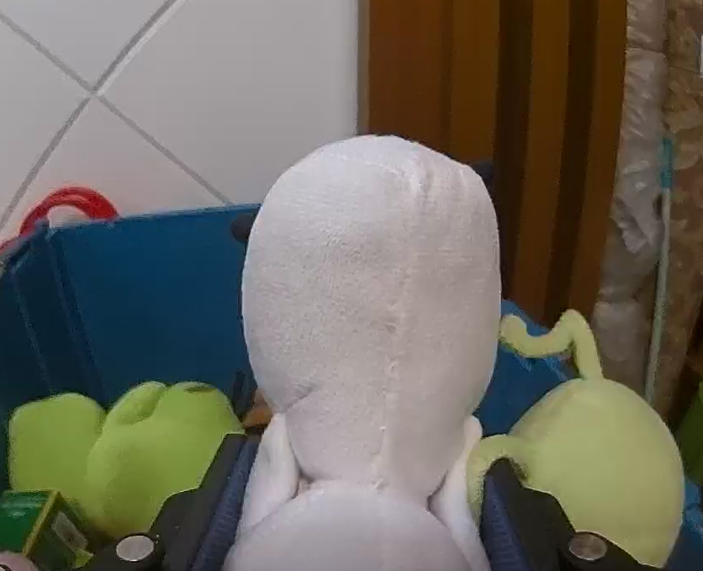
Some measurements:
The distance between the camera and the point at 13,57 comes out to 26 inches.
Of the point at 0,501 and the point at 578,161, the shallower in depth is the point at 0,501.
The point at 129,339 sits 23 inches from the camera.
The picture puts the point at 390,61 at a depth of 29 inches.
